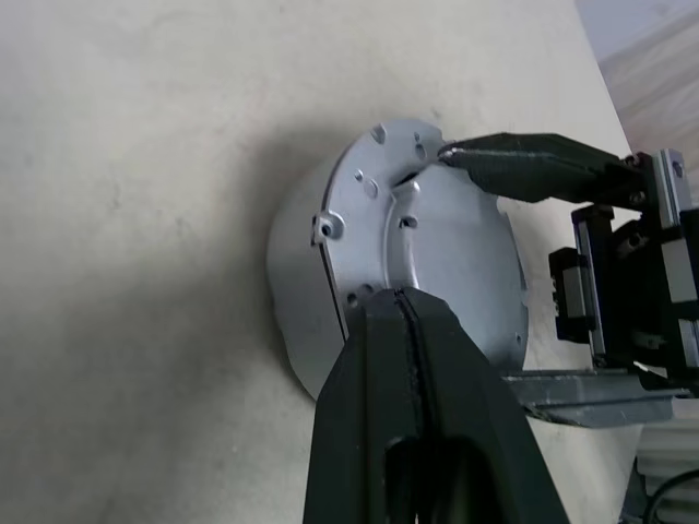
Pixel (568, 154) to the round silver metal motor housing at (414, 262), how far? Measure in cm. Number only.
7.0
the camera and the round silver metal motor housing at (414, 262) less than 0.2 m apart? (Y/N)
Y
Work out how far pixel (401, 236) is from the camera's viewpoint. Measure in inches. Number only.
4.5
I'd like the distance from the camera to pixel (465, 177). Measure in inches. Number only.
5.5
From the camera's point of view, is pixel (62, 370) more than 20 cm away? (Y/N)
N
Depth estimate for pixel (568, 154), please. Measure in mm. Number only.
139
